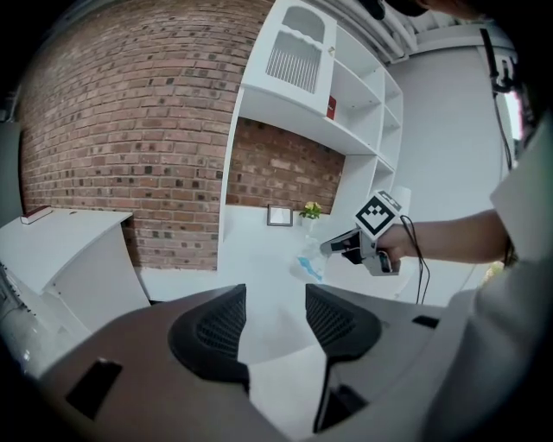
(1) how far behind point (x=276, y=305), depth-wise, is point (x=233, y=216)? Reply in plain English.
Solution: Close to 15.5 in.
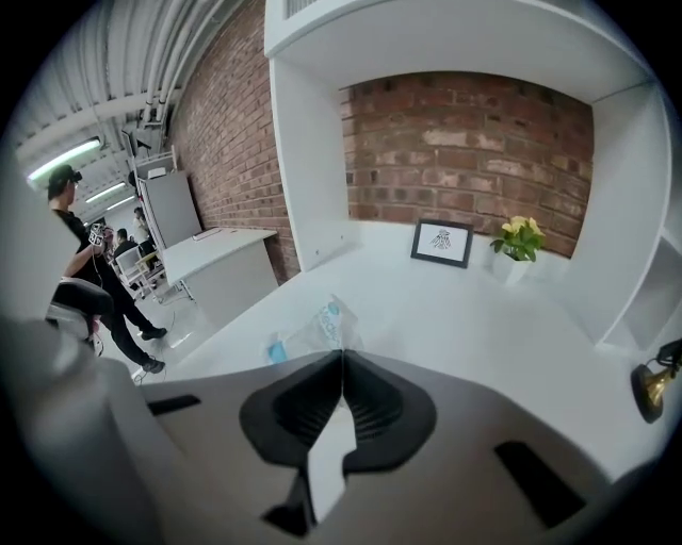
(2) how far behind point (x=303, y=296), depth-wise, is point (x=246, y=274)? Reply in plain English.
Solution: Close to 18.9 in.
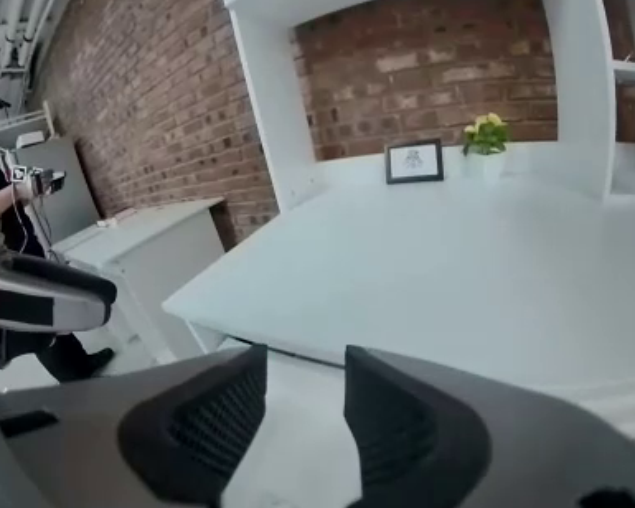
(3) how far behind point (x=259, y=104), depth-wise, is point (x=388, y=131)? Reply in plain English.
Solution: Close to 7.6 in.
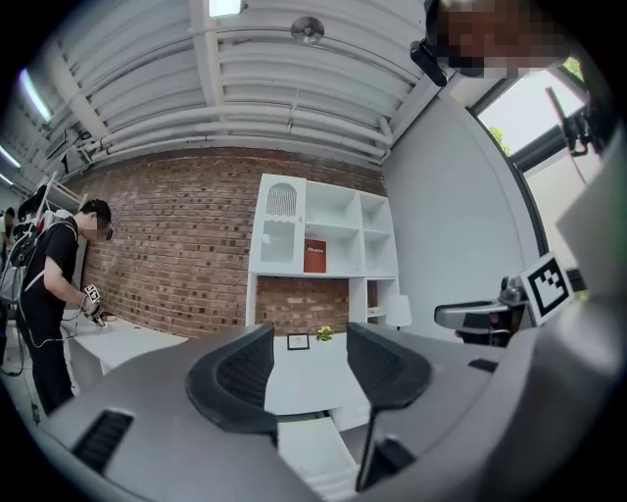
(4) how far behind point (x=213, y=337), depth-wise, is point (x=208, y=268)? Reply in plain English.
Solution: Close to 36.3 in.
